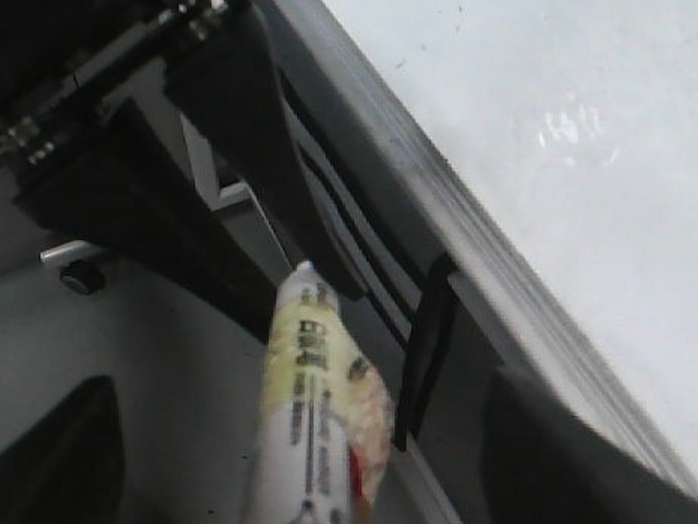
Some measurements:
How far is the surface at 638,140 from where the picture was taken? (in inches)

9.5 inches

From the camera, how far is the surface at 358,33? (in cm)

32.7 centimeters

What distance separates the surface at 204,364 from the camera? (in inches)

48.7 inches

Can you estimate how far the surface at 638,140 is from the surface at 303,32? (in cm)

16.8 centimeters

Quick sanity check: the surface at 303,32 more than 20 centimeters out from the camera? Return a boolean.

True

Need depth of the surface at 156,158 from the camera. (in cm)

15.8 centimeters

